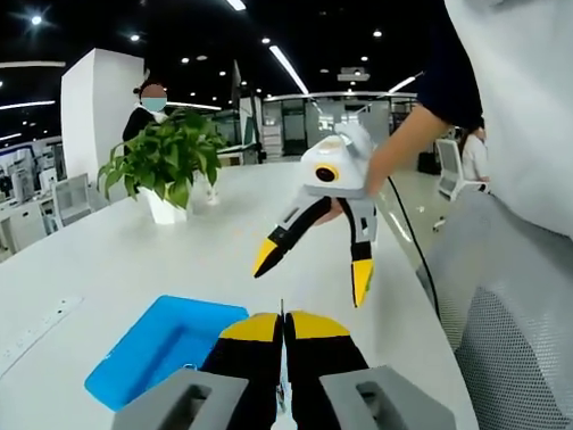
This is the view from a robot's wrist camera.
Of point x=123, y=315 and the potted plant at x=166, y=164, the one in front from the camera's view is point x=123, y=315.
As far as I can tell, point x=210, y=212 is 29.8 inches from the camera.
Of point x=239, y=8 and point x=372, y=304, the one in front from the camera's view is point x=372, y=304.
Between point x=84, y=153 and point x=246, y=303, the one that comes first in depth is point x=246, y=303.
The range from the camera to point x=109, y=104 is 91.5 inches.
The direct distance between point x=109, y=104 and the potted plant at x=166, y=164 works out to 119.2 inches.
